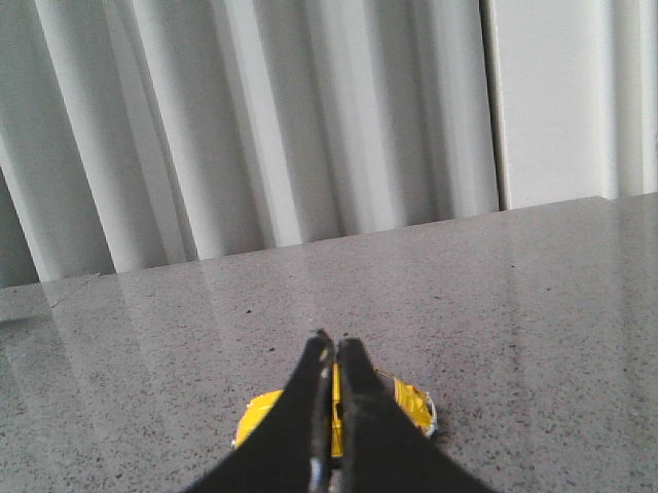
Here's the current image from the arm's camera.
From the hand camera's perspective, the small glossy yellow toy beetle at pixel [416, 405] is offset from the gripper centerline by 0.10 m down.
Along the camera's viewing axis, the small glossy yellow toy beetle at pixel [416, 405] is 0.26 m out.
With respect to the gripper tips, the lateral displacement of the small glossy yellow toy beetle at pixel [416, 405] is 0.04 m to the right.
